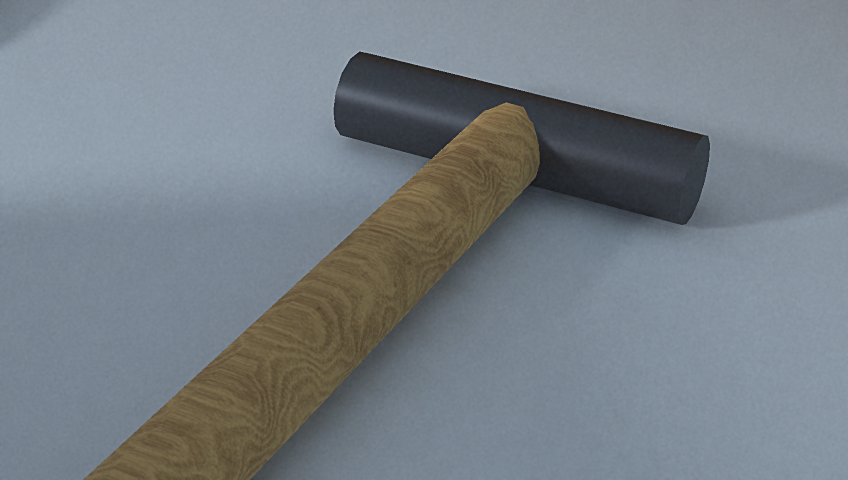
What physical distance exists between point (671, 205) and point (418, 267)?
90 millimetres

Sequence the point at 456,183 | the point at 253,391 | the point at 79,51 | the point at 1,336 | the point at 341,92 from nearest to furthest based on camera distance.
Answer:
1. the point at 253,391
2. the point at 1,336
3. the point at 456,183
4. the point at 341,92
5. the point at 79,51

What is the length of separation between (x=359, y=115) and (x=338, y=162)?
0.016 metres

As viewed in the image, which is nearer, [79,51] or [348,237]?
[348,237]

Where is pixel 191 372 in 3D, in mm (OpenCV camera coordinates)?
(-57, 32, 423)

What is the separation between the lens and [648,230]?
49.7cm

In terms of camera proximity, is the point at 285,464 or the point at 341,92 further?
the point at 341,92

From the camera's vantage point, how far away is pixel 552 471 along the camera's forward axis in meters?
0.396

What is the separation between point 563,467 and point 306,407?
0.199 feet

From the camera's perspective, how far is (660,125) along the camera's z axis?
49.6 cm

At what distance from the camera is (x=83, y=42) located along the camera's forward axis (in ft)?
1.938

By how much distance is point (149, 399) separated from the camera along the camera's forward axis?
412 millimetres

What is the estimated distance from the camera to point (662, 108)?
1.866 ft

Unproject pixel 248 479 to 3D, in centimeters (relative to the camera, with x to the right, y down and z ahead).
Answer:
(-3.8, 5.2, 37.4)

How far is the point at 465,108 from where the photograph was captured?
1.667 feet

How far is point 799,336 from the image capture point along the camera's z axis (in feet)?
1.481

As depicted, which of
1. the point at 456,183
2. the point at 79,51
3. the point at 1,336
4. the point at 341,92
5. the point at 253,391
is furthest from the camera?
the point at 79,51

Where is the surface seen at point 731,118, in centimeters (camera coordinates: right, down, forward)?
(10.0, -4.0, 56.5)

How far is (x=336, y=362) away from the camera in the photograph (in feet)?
1.315

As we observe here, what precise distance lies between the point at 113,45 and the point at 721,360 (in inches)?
10.01

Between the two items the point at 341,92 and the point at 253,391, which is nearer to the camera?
the point at 253,391

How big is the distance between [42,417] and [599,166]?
0.176 meters

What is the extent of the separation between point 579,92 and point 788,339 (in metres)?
0.153
